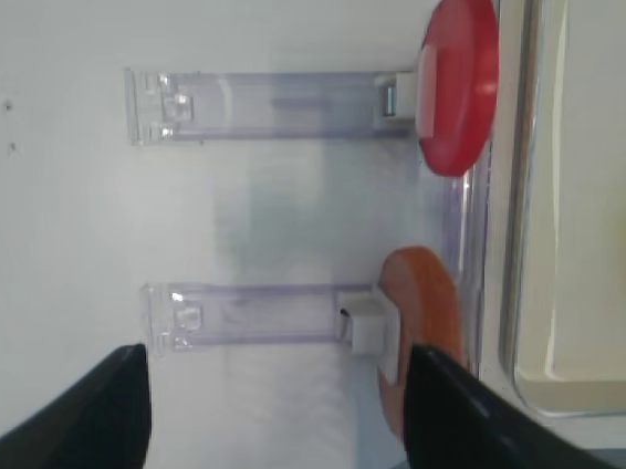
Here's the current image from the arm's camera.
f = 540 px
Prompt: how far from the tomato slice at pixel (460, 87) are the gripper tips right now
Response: 15.2 centimetres

